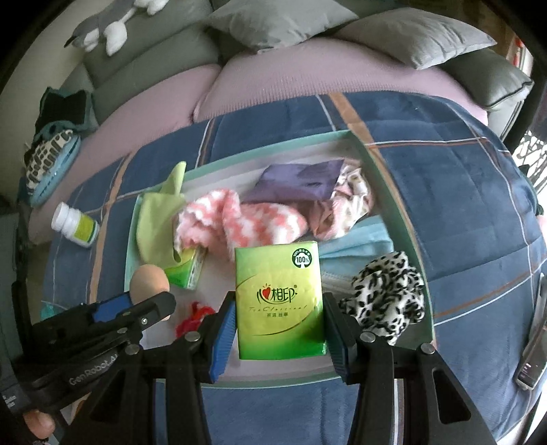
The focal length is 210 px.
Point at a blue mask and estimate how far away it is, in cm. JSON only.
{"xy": [362, 246], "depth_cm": 16.1}
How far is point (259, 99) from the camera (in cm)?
33.3
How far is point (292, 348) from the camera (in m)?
0.097
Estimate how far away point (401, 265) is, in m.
0.123
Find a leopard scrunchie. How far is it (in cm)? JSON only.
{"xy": [390, 290], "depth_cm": 12.2}
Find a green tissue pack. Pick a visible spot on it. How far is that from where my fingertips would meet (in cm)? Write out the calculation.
Where the fingertips would meet: at (278, 299), depth ~ 12.9 cm
Green tissue pack: at (280, 301), depth ~ 10.2 cm
Ahead = object depth - fingertip depth = 10.2 - 12.9 = -2.7 cm
Right of the fingertips ~ 0.1 cm
Down from the fingertips ~ -0.6 cm
Straight-line distance = sqrt(ahead**2 + right**2 + down**2) = sqrt((-2.7)**2 + 0.1**2 + (-0.6)**2) = 2.8 cm
